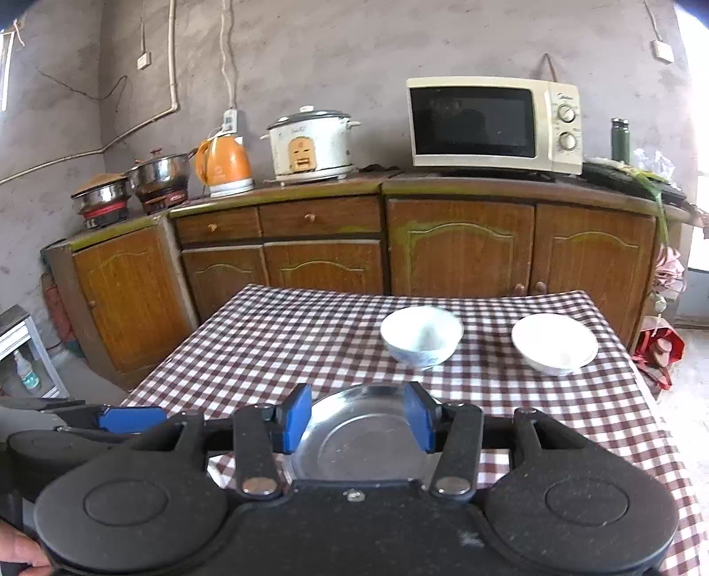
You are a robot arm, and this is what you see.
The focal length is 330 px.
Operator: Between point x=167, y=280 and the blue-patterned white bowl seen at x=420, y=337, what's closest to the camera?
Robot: blue-patterned white bowl seen at x=420, y=337
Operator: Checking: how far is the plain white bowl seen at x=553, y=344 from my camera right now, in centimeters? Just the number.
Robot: 50.9
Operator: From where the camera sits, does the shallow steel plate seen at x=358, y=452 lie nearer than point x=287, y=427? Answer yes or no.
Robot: no
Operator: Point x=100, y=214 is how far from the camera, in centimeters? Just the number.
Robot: 108.0
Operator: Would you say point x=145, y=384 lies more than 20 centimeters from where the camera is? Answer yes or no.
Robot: yes
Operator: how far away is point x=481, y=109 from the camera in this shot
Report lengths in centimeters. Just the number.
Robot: 67.6
